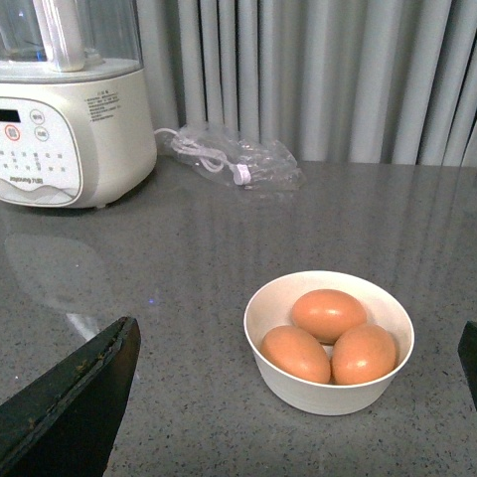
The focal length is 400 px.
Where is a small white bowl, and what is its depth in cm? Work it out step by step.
Position in the image: (270, 305)
Edge pixels: (261, 289), (386, 386)
Span in the image = sqrt((386 - 261)**2 + (386 - 289)**2) = 158 px
Actual span ~ 11.3 cm
Depth = focal length * actual span / span in the image = 400 * 11.3 / 158 = 28.6 cm
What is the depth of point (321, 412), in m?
0.261
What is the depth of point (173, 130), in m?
0.695
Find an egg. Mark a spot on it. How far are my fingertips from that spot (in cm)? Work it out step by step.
Where the fingertips would meet: pixel (292, 332), depth ~ 10.0 cm
Egg: pixel (287, 347), depth ~ 26.6 cm
Ahead = object depth - fingertip depth = 26.6 - 10.0 = 16.6 cm
Right of the fingertips ~ 1.0 cm
Down from the fingertips ~ 4.7 cm
Total distance = sqrt(ahead**2 + right**2 + down**2) = sqrt(16.6**2 + 1.0**2 + 4.7**2) = 17.3 cm
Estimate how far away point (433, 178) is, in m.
0.650
